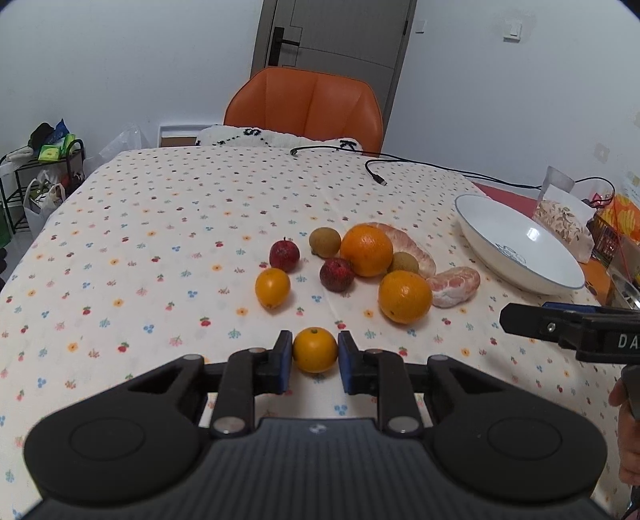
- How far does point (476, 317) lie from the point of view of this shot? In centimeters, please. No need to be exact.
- 23 centimeters
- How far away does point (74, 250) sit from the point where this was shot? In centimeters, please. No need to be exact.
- 20 centimeters
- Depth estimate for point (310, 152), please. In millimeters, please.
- 518 millimeters
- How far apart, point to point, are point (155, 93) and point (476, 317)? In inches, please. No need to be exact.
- 69 inches
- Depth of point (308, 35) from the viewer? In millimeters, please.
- 1270 millimeters
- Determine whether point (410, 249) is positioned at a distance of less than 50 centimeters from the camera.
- yes
